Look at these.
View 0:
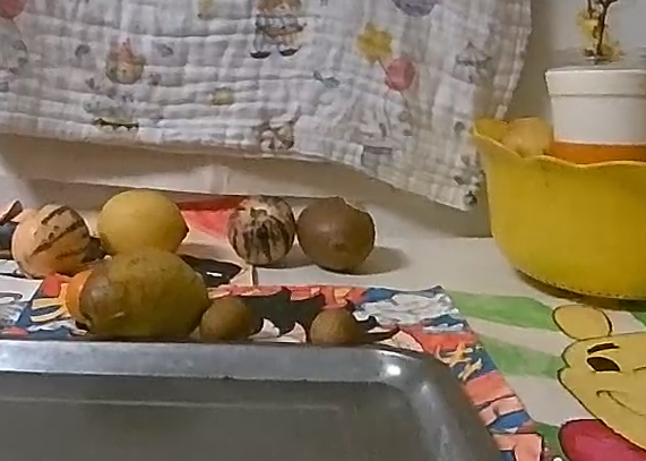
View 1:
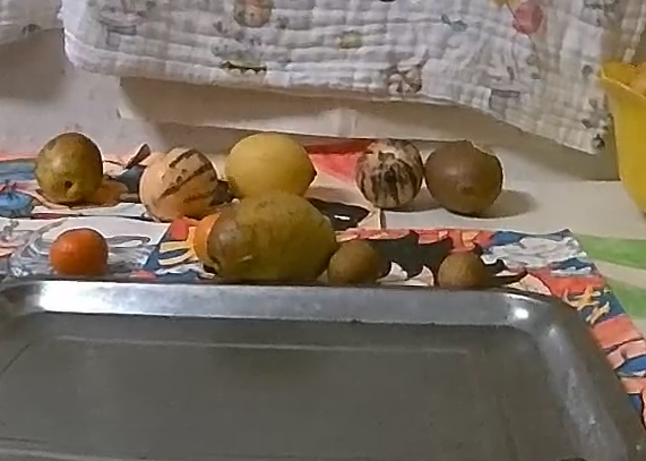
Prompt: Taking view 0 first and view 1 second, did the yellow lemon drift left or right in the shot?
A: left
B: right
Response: B

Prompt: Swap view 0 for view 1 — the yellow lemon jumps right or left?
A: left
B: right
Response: B

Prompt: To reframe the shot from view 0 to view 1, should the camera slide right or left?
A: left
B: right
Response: A

